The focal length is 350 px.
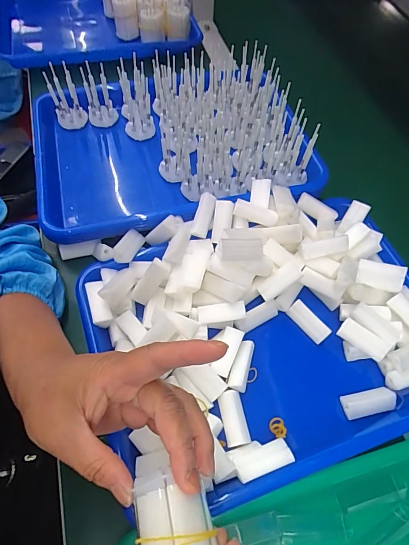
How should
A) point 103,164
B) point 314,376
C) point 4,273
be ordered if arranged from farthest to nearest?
point 103,164 > point 314,376 > point 4,273

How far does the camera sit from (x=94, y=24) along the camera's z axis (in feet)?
2.133

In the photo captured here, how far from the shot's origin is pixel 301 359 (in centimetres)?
34.2

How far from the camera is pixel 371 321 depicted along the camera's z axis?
0.325 m

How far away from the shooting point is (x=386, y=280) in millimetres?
353

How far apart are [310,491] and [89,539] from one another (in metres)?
0.178

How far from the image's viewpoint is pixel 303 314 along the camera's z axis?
35.5 centimetres

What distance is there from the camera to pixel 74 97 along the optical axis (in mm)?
463

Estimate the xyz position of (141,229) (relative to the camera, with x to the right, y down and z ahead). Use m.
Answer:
(-0.069, -0.045, 0.380)

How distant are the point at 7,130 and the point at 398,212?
1391 mm

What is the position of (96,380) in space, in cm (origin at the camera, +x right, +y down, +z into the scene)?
(-6.2, 6.3, 19.7)

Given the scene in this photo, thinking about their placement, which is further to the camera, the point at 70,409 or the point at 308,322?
the point at 308,322

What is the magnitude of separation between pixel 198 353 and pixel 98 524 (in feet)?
0.660

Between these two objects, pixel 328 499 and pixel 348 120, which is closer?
pixel 328 499

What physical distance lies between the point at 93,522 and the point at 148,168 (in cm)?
37.7

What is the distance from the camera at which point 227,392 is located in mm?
308

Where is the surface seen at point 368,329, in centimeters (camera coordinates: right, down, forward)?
(15.2, 5.4, 32.2)

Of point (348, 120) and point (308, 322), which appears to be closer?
point (308, 322)

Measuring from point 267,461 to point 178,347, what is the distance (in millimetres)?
154

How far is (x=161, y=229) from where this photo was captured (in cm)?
36.3

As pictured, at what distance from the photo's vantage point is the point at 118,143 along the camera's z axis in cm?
47.7

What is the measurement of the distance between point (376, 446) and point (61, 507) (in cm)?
26.1

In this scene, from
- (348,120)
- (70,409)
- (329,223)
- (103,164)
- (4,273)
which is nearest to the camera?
(70,409)
